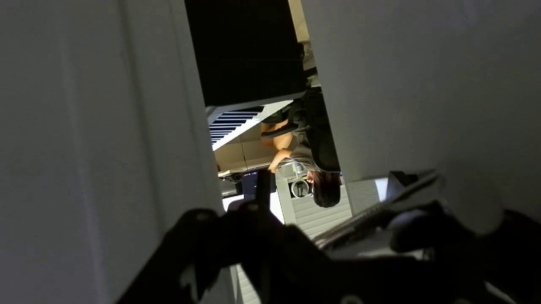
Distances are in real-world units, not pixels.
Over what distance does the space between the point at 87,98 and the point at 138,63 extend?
39 millimetres

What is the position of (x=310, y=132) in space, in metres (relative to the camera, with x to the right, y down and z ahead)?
(0.277, -0.157, 2.324)

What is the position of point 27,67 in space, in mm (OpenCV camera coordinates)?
(-126, -44, 160)

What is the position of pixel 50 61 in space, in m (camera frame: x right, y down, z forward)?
(-0.117, -0.049, 0.164)

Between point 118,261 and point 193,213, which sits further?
point 118,261

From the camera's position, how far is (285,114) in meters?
2.422

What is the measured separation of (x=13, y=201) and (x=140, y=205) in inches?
2.27

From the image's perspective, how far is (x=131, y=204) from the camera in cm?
17.5

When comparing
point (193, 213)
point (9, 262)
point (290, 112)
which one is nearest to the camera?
point (193, 213)

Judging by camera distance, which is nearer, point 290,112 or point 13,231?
point 13,231

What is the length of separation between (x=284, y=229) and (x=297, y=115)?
2234mm

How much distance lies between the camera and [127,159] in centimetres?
17.7

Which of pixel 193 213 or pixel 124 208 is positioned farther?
pixel 124 208

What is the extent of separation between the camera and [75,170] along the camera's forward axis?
0.161 meters

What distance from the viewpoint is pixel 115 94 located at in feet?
0.584

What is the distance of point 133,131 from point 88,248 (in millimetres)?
67

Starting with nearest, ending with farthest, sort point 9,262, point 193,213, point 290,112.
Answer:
1. point 193,213
2. point 9,262
3. point 290,112

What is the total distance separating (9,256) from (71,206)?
0.033m

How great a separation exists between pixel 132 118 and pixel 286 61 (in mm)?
453

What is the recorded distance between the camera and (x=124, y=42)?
18.9 centimetres

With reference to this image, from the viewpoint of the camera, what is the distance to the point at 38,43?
0.163 m

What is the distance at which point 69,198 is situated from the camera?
0.159 meters

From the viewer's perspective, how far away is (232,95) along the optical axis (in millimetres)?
529
